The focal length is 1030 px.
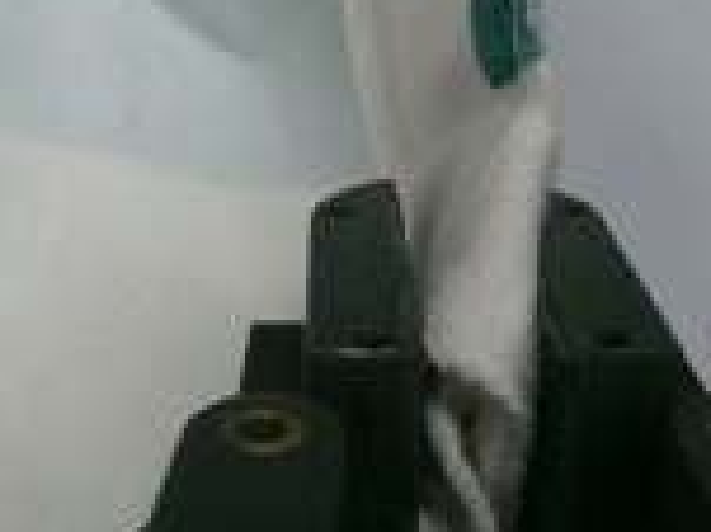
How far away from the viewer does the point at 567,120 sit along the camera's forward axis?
9.66 inches

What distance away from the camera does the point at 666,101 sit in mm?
254

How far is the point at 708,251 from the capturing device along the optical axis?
0.244 metres

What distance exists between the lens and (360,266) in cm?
9.0

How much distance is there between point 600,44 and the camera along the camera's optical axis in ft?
0.835

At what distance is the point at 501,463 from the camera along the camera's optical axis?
87 mm

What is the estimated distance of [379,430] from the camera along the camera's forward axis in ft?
0.260

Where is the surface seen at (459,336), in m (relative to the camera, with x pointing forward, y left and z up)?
(0.086, -0.009, -0.006)

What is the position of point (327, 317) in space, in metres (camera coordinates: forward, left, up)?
(0.083, 0.002, -0.004)

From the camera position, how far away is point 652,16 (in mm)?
261

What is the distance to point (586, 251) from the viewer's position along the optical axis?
0.093m

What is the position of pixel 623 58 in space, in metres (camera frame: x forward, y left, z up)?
(0.255, -0.068, 0.052)
